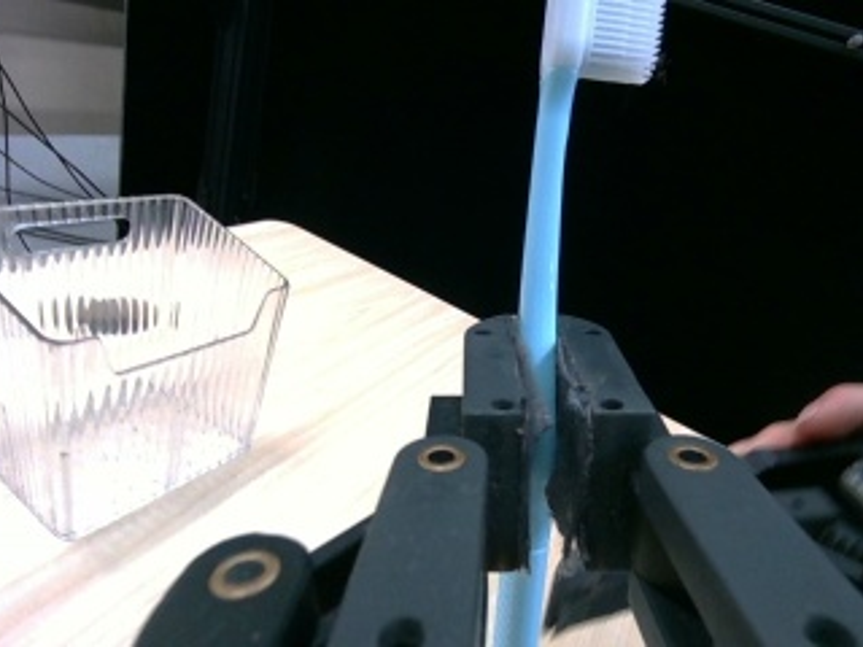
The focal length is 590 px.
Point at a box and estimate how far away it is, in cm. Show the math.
Location: (117, 303)
Edge pixels: (93, 200), (161, 494)
Size in pixels = sqrt((161 - 93)**2 + (494 - 200)**2) = 302 px
Physical size ~ 14.2 cm
Depth = focal length * physical size / size in pixels = 590 * 14.2 / 302 = 27.7 cm
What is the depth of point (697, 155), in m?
0.783
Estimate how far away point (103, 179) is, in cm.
153.2
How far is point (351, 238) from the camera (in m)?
1.098
